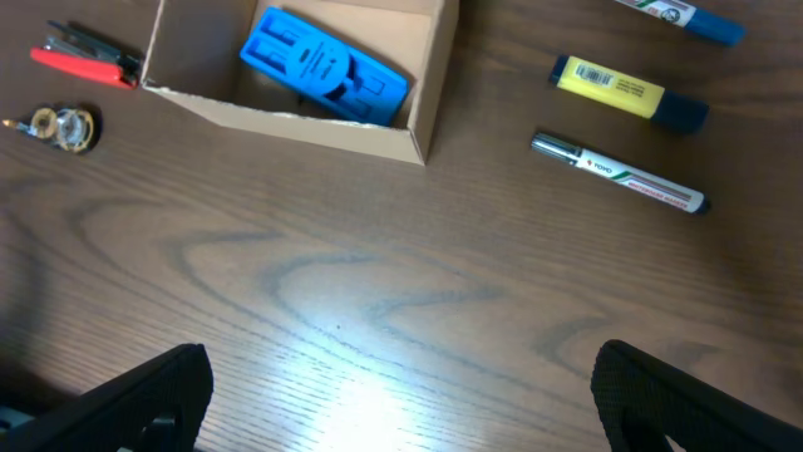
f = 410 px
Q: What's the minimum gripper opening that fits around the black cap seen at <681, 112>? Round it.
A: About 2 cm.
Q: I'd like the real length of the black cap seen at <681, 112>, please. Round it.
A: About 3 cm.
